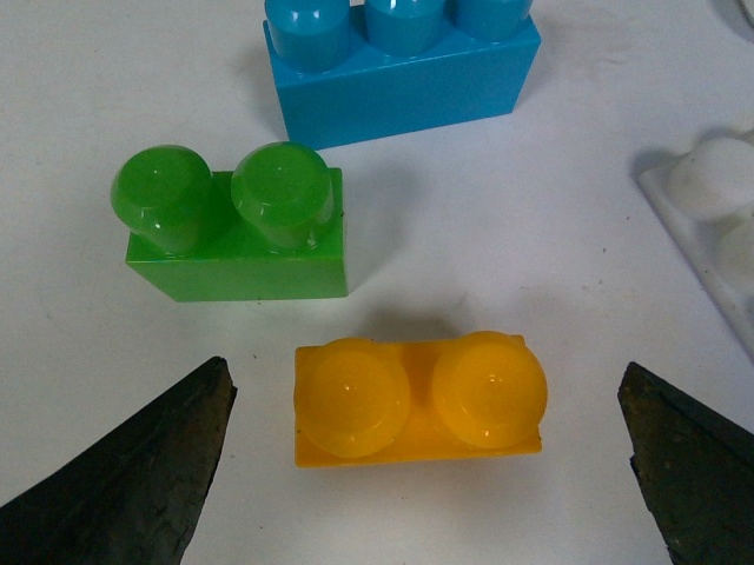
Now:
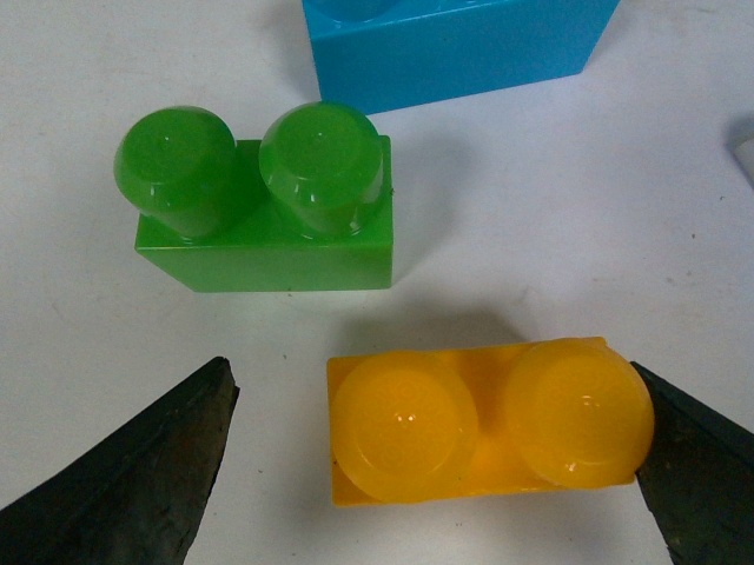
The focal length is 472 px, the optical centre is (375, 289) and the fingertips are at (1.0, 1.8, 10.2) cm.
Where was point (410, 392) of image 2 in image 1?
[356, 369]
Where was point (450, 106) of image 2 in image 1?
[399, 141]
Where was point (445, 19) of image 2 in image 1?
[391, 71]
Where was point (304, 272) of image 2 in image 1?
[271, 282]
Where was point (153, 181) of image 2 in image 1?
[143, 206]
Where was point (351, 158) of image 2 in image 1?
[306, 187]
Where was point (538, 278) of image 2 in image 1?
[475, 287]
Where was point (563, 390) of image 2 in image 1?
[475, 369]
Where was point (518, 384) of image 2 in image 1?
[441, 366]
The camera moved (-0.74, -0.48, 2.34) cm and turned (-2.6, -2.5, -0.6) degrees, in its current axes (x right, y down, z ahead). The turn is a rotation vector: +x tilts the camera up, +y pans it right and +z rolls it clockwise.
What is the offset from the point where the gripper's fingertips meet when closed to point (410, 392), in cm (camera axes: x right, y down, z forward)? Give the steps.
In image 1: (356, 369)
Lens distortion: small
Corrected for the turn = (356, 369) rotated by (2.6, 2.5, 0.6) degrees = (376, 347)
Disparity in y = 347 - 392 = -45 px
Pixels from centre = 347 - 289 = 58 px
Depth = (focal length * move down - pixels from centre * move ahead) / disparity = (472 * (-0.48) - 58 * 2.34) / (-45) = (-226.56 - 135.72) / (-45) = -362.28 / (-45) = 8.1 cm
Right of the camera = (x - centre x) * depth / focal length = (410 - 375) * 8.1 / 472 = 0.6 cm
Down from the camera = (y - centre y) * depth / focal length = (392 - 289) * 8.1 / 472 = 1.8 cm
Offset = (right, down, depth) - fingertips = (0.6, 1.8, 8.1) - (1.0, 1.8, 10.2) = (-0.4, 0.0, -2.1) cm
Between the fingers? maybe
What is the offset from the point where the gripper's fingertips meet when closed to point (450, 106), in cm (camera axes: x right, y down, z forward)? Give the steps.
In image 1: (399, 141)
Lens distortion: small
Corrected for the turn = (399, 141) rotated by (2.6, 2.5, 0.6) degrees = (422, 117)
Disparity in x = 422 - 450 = -28 px
Pixels from centre = 422 - 375 = 47 px
Depth = (focal length * move right - pixels from centre * move ahead) / disparity = (472 * (-0.74) - 47 * 2.34) / (-28) = (-349.28 - 109.98) / (-28) = -459.26 / (-28) = 16.4 cm
Right of the camera = (x - centre x) * depth / focal length = (450 - 375) * 16.4 / 472 = 2.6 cm
Down from the camera = (y - centre y) * depth / focal length = (106 - 289) * 16.4 / 472 = -6.4 cm
Offset = (right, down, depth) - fingertips = (2.6, -6.4, 16.4) - (1.0, 1.8, 10.2) = (1.6, -8.2, 6.2) cm
Between the fingers? no
